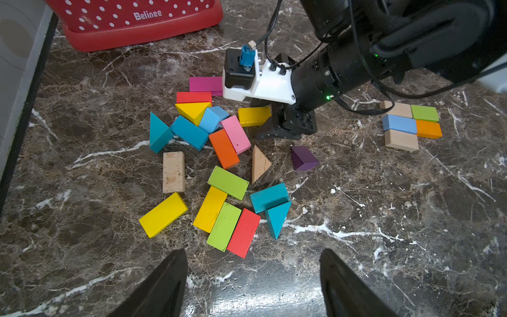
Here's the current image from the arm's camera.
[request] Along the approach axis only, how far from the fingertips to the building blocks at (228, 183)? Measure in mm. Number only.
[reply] 170
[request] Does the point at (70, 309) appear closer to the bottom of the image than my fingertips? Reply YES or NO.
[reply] YES
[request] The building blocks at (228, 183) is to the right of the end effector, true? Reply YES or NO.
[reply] NO
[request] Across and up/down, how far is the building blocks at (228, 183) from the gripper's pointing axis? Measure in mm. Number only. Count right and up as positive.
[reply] [-36, -71]
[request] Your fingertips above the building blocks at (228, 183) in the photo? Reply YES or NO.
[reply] NO
